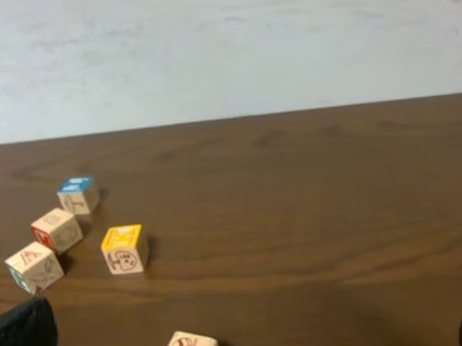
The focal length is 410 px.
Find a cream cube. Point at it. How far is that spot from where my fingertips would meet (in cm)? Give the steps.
Where the fingertips would meet: at (249, 331), depth ~ 9.5 cm
Cream cube: at (56, 229), depth ~ 37.4 cm
Forward = object depth - fingertip depth = 37.4 - 9.5 = 27.9 cm
Right of the fingertips ~ -17.7 cm
Down from the fingertips ~ 0.9 cm
Distance = sqrt(forward**2 + right**2 + down**2) = sqrt(27.9**2 + (-17.7)**2 + 0.9**2) = 33.1 cm
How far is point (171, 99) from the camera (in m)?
0.590
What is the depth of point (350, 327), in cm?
28.6
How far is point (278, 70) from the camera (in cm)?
57.0
